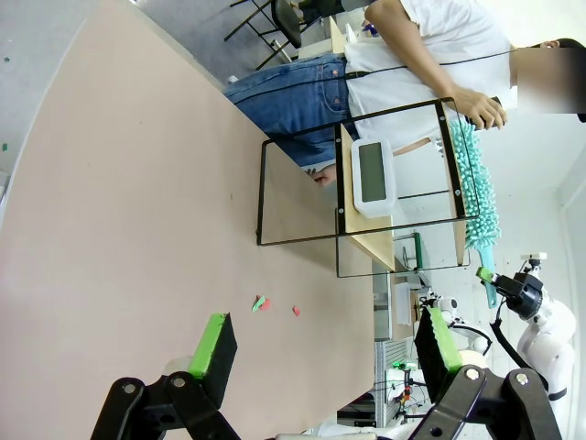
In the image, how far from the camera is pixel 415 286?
2.546 meters

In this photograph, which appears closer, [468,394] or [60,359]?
[468,394]

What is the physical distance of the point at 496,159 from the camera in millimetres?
2694

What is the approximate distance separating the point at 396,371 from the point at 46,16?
261.4cm

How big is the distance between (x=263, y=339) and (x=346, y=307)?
1.502 feet

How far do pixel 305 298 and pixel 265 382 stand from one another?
0.731 feet

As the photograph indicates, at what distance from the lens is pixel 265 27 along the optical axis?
2.152 meters

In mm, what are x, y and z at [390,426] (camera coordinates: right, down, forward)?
(693, 1432, 1983)

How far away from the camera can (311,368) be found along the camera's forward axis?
690 millimetres

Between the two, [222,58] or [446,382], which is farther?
[222,58]

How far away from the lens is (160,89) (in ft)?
1.302

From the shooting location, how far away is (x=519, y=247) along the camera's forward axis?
3.144m

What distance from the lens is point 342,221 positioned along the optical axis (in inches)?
19.69

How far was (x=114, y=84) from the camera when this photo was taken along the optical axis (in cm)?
32.8

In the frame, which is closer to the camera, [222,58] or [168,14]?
[168,14]

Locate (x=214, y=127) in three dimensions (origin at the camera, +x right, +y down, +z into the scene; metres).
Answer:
(-0.123, -0.153, 0.497)

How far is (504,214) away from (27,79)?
421.2cm
